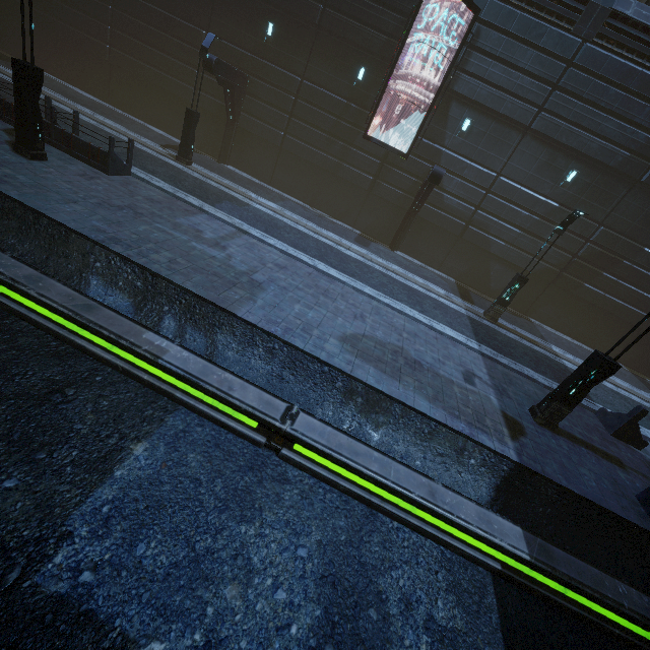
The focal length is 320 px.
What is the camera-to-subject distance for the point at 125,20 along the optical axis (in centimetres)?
1886

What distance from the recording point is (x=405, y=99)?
52.7ft

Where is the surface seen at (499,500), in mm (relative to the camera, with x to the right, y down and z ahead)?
(3915, 3938, 7305)

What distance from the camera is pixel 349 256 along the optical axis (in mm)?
15273

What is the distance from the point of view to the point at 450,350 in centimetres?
1104

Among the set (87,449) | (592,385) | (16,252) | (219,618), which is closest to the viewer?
(219,618)

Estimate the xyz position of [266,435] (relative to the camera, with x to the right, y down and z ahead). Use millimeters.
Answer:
(-1144, 2159, 6367)

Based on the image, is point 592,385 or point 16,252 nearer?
point 16,252

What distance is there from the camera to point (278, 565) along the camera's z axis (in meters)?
4.84

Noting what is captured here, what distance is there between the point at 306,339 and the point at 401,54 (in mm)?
16455

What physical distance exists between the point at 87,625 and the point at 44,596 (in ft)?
1.95

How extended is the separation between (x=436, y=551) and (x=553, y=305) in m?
18.7

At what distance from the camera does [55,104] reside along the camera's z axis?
16.2 m

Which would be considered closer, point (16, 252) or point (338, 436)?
point (338, 436)

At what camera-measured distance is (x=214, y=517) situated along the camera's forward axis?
5016mm

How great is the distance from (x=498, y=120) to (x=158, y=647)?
22025mm

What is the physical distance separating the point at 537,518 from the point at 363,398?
15.4ft

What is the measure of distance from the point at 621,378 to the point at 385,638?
63.5 feet

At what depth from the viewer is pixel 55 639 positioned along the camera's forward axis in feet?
11.3

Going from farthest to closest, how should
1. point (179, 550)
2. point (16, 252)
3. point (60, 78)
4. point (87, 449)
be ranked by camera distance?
point (60, 78) → point (16, 252) → point (87, 449) → point (179, 550)

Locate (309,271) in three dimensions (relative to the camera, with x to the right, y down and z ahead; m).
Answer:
(-0.57, -1.92, 11.71)

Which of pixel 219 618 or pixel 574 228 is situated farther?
pixel 574 228

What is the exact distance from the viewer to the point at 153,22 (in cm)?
1855
